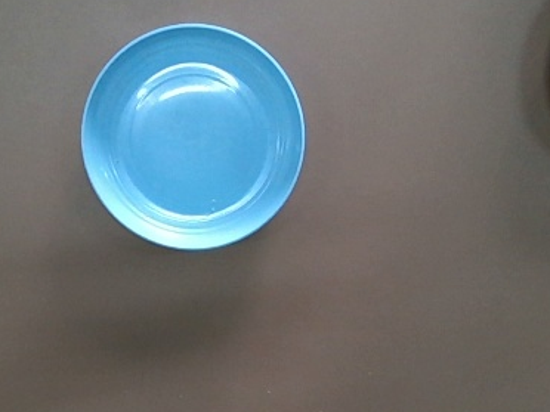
What's the depth of the spot at pixel [160, 56] in this frame? No need to be exact. Answer: About 51 centimetres
depth from camera for the spot at pixel [141, 46]
No need to be exact. Answer: About 50 centimetres
Work out how far the spot at pixel [166, 46] is from the camera's viewpoint. No need to be exact. Answer: About 51 centimetres
The spot at pixel [294, 395] is how far from the camera? No need to be exact. Answer: About 59 centimetres
Compute the depth of the spot at pixel [408, 350] in camera coordinates. No need to be exact. Answer: About 60 centimetres
is the spot at pixel [336, 334] further away than 36 centimetres from cam Answer: Yes
